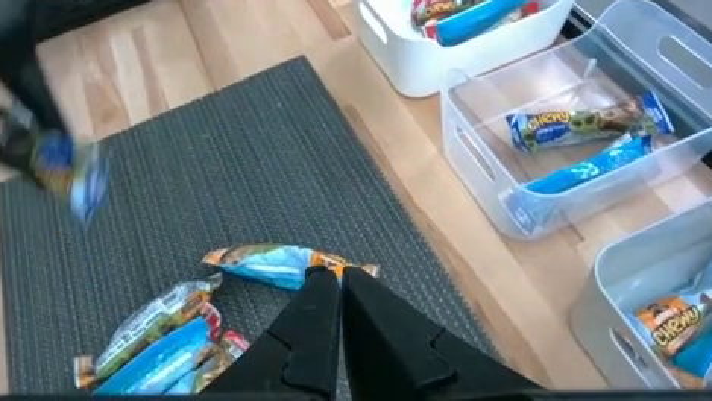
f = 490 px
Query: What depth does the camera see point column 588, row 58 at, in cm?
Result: Roughly 48.2 centimeters from the viewpoint.
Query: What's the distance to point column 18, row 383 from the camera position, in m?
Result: Depth: 0.362 meters.
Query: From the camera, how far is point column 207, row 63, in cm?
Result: Looks like 54.9 centimeters.
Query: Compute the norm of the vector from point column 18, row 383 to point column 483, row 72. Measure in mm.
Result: Roughly 501 millimeters.
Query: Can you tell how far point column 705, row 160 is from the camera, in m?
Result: It's roughly 0.436 meters from the lens.
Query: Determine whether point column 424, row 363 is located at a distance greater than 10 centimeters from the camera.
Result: nope
